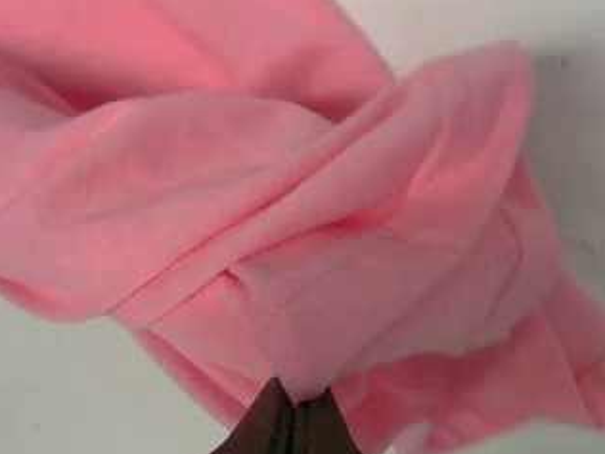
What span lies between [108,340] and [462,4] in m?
0.208

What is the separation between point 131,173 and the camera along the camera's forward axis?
25.1cm

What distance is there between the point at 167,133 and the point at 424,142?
90mm

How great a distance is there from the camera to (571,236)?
0.277 metres

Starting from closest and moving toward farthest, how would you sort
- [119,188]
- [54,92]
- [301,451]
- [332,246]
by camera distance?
[301,451] < [332,246] < [119,188] < [54,92]

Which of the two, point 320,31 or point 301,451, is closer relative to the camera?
point 301,451

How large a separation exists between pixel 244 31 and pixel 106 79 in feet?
0.193

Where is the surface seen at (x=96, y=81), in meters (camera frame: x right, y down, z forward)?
(-0.078, -0.055, 0.295)

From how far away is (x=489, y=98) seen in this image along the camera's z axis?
212 mm

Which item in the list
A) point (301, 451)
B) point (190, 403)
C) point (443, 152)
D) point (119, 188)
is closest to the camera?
point (301, 451)

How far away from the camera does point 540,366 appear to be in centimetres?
27.4

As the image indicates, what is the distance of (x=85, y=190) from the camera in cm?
25.3

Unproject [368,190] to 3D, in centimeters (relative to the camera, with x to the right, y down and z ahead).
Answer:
(1.7, -0.9, 19.9)

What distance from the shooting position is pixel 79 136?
0.255 m

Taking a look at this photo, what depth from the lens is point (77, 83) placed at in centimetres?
29.8

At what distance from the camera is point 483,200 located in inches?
7.90

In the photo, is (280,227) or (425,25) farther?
(425,25)

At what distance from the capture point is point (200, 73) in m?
0.283

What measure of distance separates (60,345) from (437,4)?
22.5cm

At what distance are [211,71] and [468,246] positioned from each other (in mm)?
132

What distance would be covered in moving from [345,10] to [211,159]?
70 millimetres

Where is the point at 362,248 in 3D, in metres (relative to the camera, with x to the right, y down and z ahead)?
(0.015, 0.005, 0.182)

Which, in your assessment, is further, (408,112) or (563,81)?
(563,81)
